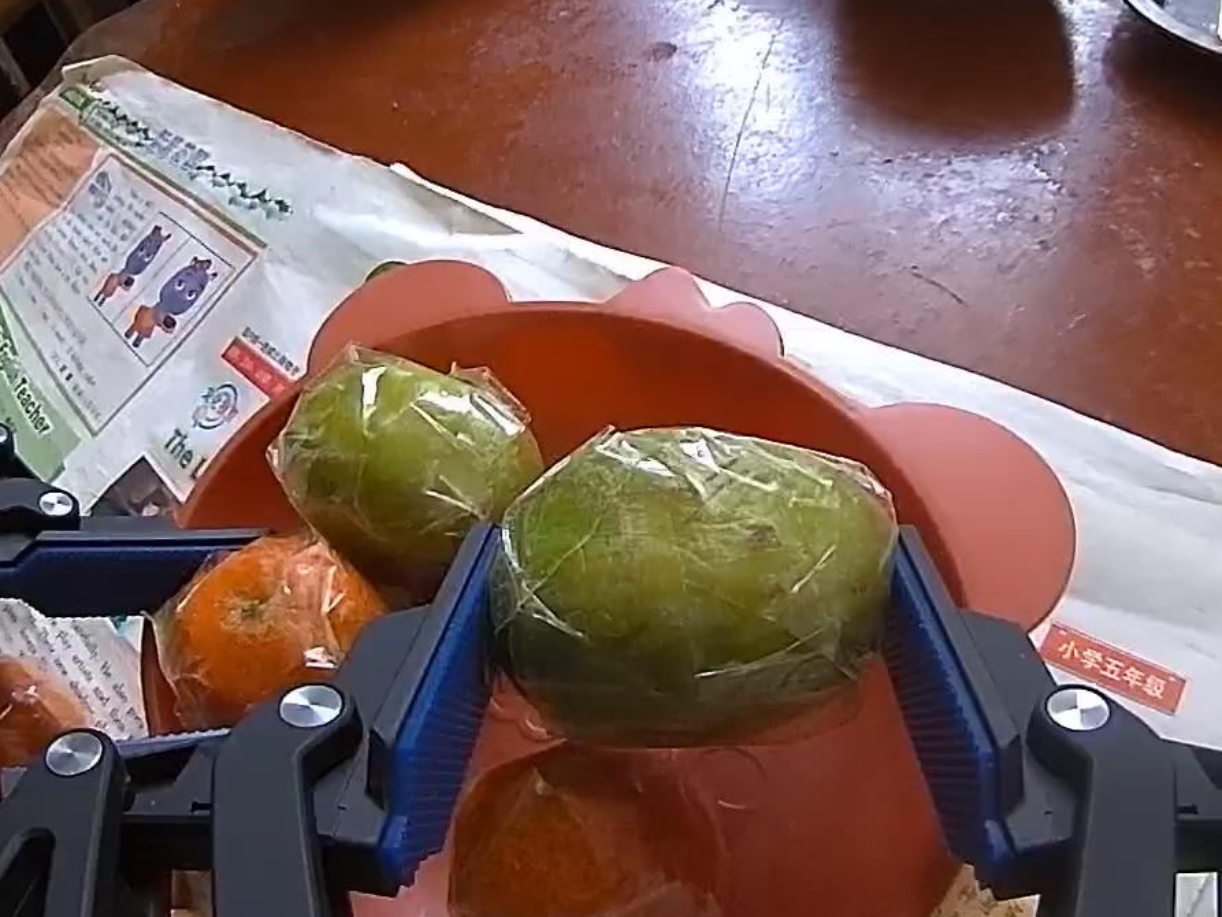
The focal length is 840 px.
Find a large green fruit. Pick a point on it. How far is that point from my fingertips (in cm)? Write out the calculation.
Where the fingertips would meet: at (699, 570), depth ≈ 12.9 cm
Large green fruit: at (690, 586), depth ≈ 9.3 cm
Ahead = object depth − fingertip depth = 9.3 − 12.9 = -3.6 cm
Right of the fingertips ≈ -0.1 cm
Down from the fingertips ≈ -0.8 cm
Straight-line distance = √(ahead² + right² + down²) = √((-3.6)² + (-0.1)² + (-0.8)²) = 3.7 cm
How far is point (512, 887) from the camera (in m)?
0.09
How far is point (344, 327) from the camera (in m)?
0.18
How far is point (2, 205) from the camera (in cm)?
29.6
